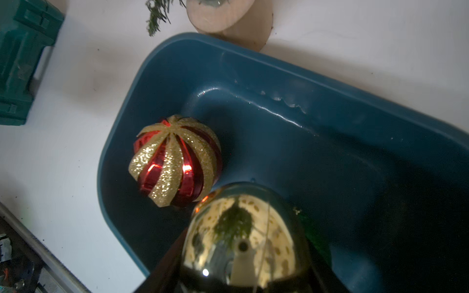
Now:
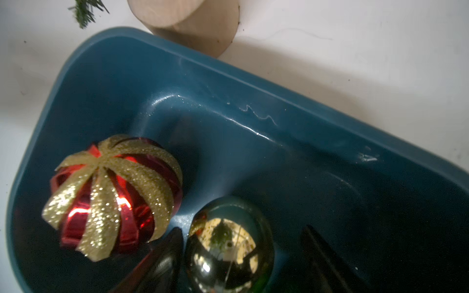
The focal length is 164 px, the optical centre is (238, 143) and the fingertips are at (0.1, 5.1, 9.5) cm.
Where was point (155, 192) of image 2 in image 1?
[206, 156]
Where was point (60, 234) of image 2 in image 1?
[140, 183]
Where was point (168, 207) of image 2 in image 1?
[214, 171]
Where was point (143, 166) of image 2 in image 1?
[199, 136]
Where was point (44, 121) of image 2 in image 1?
[126, 104]
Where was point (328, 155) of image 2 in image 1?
[350, 135]
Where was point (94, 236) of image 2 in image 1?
[164, 185]
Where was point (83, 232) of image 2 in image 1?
[157, 181]
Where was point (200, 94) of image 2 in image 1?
[237, 87]
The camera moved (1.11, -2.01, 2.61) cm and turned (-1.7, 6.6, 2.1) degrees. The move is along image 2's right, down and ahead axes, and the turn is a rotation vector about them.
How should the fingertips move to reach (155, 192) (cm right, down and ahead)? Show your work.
Same point in image 1: (206, 156)
Lens distortion: small
Without the rotation = (206, 156) rotated by (1.7, -6.6, -2.1) degrees = (186, 153)
Disparity in y = 153 - 192 = -39 px
Pixels from centre = 153 - 143 = 10 px
Depth = (focal length × move down - pixels from centre × move ahead) / disparity = (164 × (-2.01) - 10 × 2.61) / (-39) = (-329.64 - 26.1) / (-39) = -355.74 / (-39) = 9.1 cm
Right of the camera ≈ -4.6 cm
Down from the camera ≈ 2.5 cm
From the fingertips = (right, down, depth) - fingertips = (-4.6, 2.5, 9.1) - (0.1, 5.1, 9.5) = (-4.7, -2.6, -0.4) cm
Between the fingers? no
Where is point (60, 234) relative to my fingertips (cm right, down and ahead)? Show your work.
Same point in image 1: (140, 183)
Lens distortion: small
Without the rotation = (140, 183) rotated by (1.7, -6.6, -2.1) degrees = (115, 185)
Disparity in x = 115 - 60 = 55 px
Pixels from centre = 115 - 238 = -123 px
Depth = (focal length × move right - pixels from centre × move ahead) / disparity = (164 × 1.11 - (-123) × 2.61) / 55 = (182.04 - (-321.03)) / 55 = 503.07 / 55 = 9.1 cm
Right of the camera ≈ -9.8 cm
Down from the camera ≈ 4.7 cm
From the fingertips = (right, down, depth) - fingertips = (-9.8, 4.7, 9.1) - (0.1, 5.1, 9.5) = (-9.9, -0.4, -0.4) cm
Between the fingers? no
